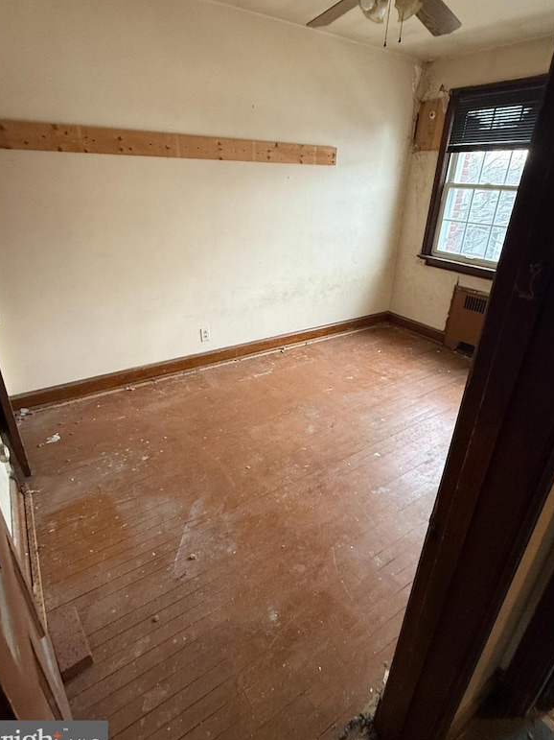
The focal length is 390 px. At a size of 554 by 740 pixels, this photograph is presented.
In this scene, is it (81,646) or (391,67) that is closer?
(81,646)

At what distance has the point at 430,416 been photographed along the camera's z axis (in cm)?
266

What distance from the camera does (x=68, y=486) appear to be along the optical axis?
2004 mm

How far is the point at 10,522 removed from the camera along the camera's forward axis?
1.58 m

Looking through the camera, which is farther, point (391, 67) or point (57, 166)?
point (391, 67)

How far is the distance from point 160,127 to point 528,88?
8.67ft

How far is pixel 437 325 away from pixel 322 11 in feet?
8.72

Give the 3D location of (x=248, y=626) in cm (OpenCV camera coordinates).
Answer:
(-10, 91, 142)

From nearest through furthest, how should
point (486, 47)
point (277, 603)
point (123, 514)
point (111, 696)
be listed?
1. point (111, 696)
2. point (277, 603)
3. point (123, 514)
4. point (486, 47)

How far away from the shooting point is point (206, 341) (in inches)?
125

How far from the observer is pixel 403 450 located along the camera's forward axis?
2327 millimetres

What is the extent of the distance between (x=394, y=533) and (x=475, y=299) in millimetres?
2442

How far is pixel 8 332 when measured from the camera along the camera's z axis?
7.83 ft

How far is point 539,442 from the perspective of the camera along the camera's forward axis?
1.95 feet

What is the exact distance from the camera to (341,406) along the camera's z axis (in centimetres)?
273

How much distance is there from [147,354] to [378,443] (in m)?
1.79

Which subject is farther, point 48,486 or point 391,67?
point 391,67

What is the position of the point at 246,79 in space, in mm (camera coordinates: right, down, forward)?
(-205, -1987, 2561)

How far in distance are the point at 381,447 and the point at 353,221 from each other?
7.20ft

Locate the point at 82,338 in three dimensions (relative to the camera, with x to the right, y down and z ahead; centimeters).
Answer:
(-132, -22, 265)

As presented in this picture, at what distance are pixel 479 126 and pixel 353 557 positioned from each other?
338 centimetres

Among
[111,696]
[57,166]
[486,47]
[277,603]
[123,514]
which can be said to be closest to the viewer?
[111,696]

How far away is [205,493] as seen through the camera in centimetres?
197
